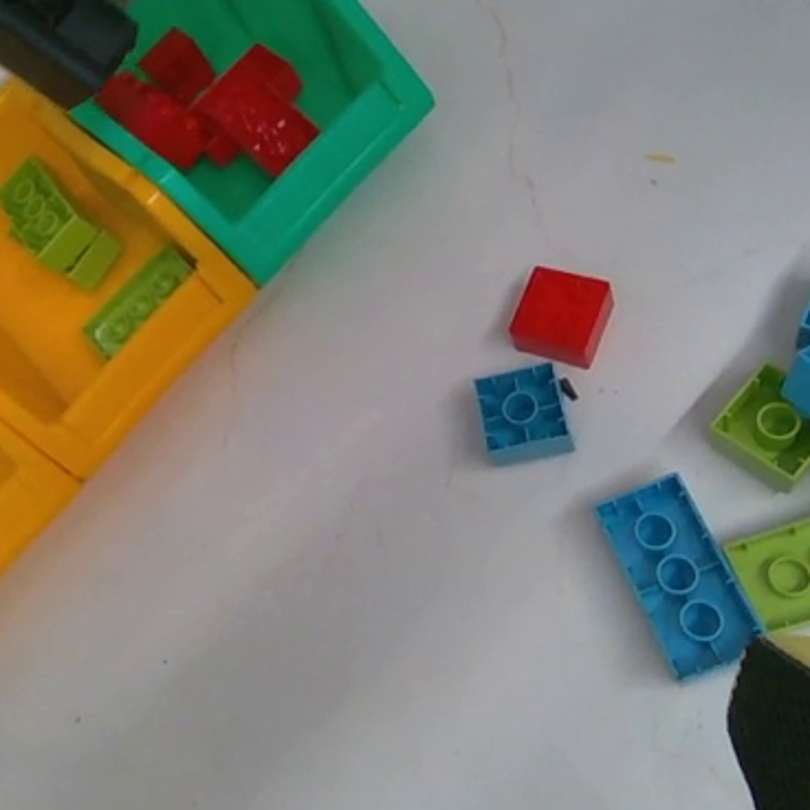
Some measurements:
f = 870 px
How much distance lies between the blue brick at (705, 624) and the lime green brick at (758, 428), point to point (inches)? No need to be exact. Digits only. 3
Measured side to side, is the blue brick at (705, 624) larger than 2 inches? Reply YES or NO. NO
